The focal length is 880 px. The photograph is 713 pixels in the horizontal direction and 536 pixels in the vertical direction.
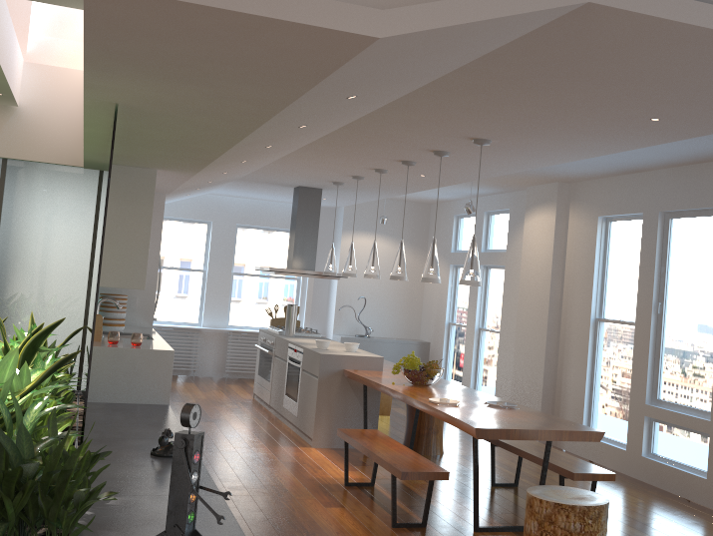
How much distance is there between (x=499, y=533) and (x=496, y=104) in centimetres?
269

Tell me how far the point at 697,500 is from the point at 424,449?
7.73 feet

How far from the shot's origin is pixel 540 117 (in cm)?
498

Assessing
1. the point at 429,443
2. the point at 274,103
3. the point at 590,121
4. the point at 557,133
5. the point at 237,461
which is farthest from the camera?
the point at 429,443

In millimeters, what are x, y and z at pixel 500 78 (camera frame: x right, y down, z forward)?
(686, -906, 4168)

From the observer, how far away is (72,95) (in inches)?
301

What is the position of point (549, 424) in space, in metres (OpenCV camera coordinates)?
(1.22, 0.99, 5.55)

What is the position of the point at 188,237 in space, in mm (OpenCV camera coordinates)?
(-2337, -437, 12550)

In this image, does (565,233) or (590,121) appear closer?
(590,121)

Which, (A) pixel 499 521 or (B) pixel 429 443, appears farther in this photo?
(B) pixel 429 443

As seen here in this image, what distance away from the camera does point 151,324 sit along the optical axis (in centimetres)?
974

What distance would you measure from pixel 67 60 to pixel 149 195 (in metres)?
1.48

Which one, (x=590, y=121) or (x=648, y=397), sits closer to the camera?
(x=590, y=121)

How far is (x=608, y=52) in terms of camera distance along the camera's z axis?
11.6 feet

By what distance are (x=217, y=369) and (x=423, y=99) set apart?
8.40 meters

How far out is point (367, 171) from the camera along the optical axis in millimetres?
8208

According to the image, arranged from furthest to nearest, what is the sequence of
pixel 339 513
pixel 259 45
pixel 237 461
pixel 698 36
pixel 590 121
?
pixel 237 461 > pixel 339 513 > pixel 590 121 > pixel 698 36 > pixel 259 45

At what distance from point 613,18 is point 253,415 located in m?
7.08

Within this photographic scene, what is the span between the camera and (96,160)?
276 inches

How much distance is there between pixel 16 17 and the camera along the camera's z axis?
7554mm

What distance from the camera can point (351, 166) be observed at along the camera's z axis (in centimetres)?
796

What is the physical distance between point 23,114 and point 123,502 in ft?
14.3

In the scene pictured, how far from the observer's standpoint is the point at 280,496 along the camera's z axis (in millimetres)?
6118
